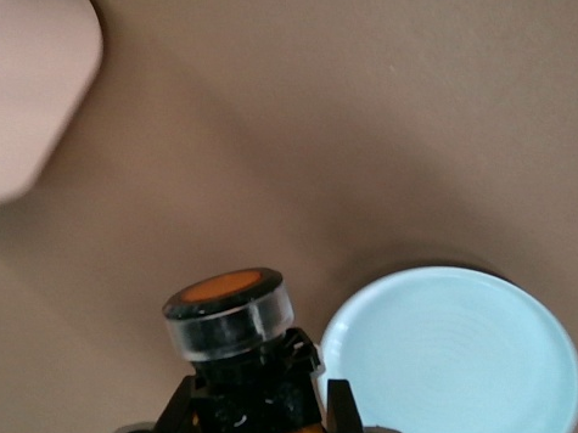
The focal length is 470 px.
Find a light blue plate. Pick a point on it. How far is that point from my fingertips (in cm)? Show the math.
Where the fingertips would meet: pixel (270, 405), depth ≈ 16.4 cm
Light blue plate: pixel (450, 356), depth ≈ 35.0 cm
Ahead = object depth − fingertip depth = 35.0 − 16.4 = 18.6 cm
Right of the fingertips ≈ 12.2 cm
Down from the fingertips ≈ 3.2 cm
Total distance = √(ahead² + right² + down²) = √(18.6² + 12.2² + 3.2²) = 22.5 cm
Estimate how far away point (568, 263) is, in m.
0.319
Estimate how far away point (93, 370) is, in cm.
44.4
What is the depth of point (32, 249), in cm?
42.4
